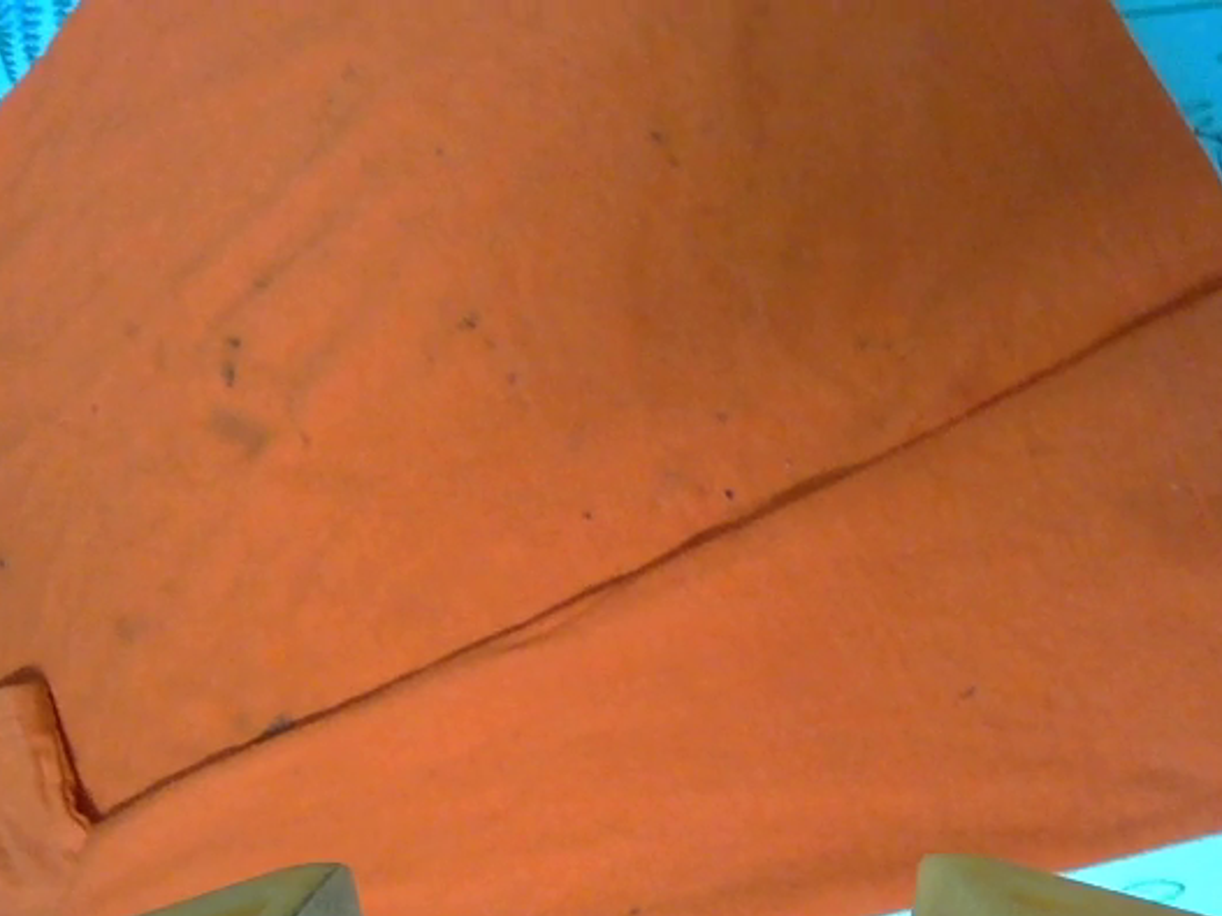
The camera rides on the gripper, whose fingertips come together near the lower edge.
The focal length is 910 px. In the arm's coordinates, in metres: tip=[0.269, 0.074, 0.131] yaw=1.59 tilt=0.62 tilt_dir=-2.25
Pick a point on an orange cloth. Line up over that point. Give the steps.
Orange cloth: pixel (740, 453)
Where the gripper would land: (889, 690)
Offset right in the image ≈ -0.034 m
Offset up in the image ≈ 0.053 m
Image right, in the arm's axes = (cos(yaw), sin(yaw)) = (cos(1.59), sin(1.59)) = (-0.019, 1.000)
Image up, in the arm's axes = (-sin(yaw), cos(yaw)) = (-1.000, -0.019)
Move = offset right * image right + offset up * image up = -0.034 * (-0.019, 1.000) + 0.053 * (-1.000, -0.019) = (-0.052, -0.035) m
Target = tip + move = (0.269, 0.074) + (-0.052, -0.035) = (0.217, 0.039) m
Length of the move = sqrt((-0.052)^2 + (-0.035)^2) = 0.063 m
Already lined up (within 0.02 m)? 0.063 >= 0.02, so no
